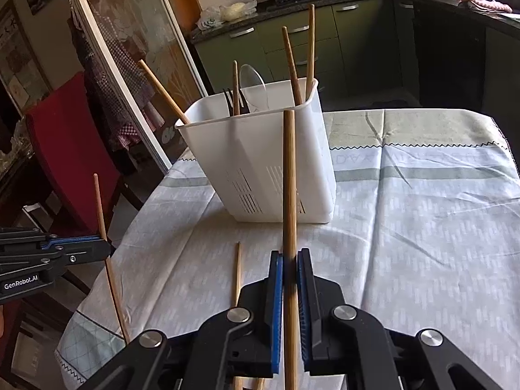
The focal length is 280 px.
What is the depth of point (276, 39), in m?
1.515
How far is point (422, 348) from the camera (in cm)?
6.1
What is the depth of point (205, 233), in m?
0.371
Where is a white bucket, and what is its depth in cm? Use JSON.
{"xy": [238, 153], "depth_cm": 27.0}
